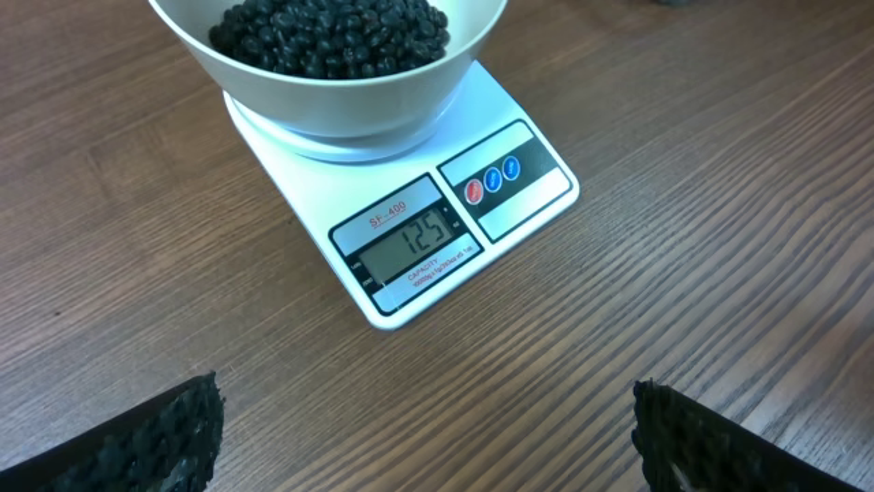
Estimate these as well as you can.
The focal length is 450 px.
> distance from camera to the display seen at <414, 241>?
Around 241 millimetres
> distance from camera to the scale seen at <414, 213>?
Around 246 millimetres
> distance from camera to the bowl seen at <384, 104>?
Around 189 millimetres
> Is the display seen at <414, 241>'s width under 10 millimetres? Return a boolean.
False
